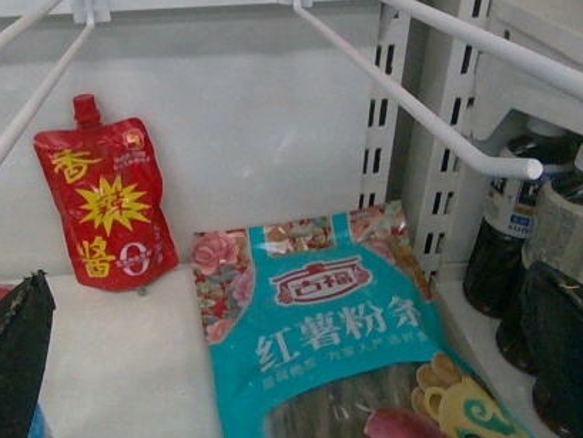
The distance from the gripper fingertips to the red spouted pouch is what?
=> 397 millimetres
